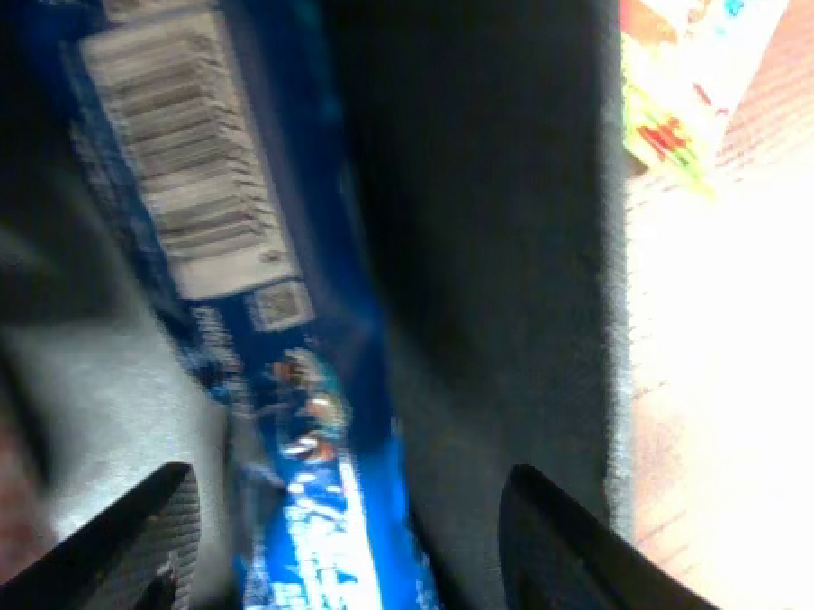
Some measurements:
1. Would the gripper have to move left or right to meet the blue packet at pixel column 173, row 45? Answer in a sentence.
Aligning the TCP with the blue packet at pixel column 173, row 45 requires a shift to the left.
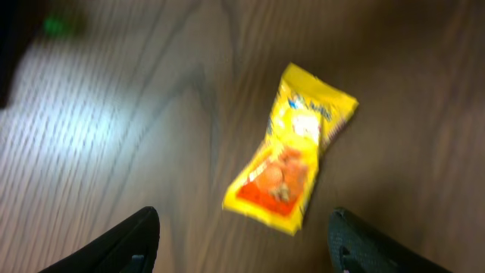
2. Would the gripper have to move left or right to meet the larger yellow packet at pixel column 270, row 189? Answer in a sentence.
Aligning the TCP with the larger yellow packet at pixel column 270, row 189 requires a shift to the right.
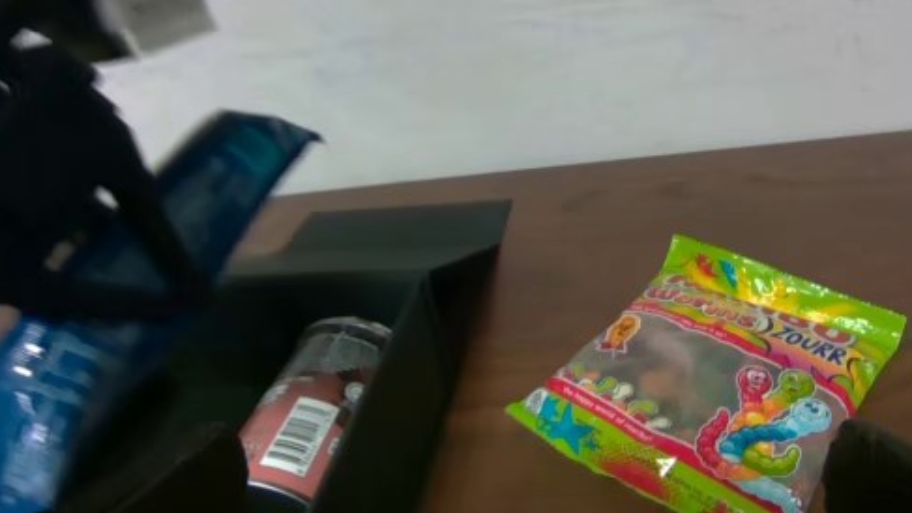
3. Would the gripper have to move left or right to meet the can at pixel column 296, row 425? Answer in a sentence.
Aligning the TCP with the can at pixel column 296, row 425 requires a shift to the left.
